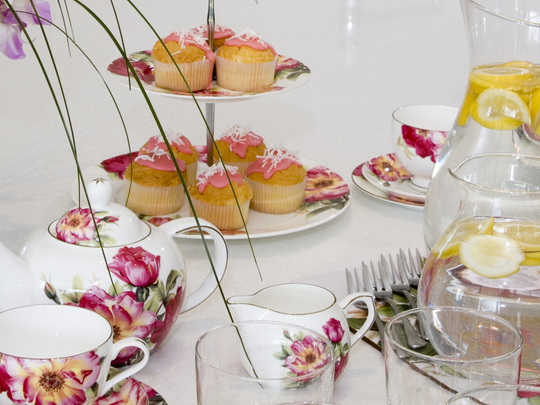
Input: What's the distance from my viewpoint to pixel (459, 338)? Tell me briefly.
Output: 110 cm or so.
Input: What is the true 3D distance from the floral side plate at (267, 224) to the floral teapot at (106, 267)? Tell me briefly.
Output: Around 26 cm.
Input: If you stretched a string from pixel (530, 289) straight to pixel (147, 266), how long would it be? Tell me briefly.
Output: Roughly 25 cm.
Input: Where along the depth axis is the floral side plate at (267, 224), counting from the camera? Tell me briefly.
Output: Somewhere near 139 cm.
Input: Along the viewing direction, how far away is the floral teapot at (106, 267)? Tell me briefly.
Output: Estimated at 116 cm.
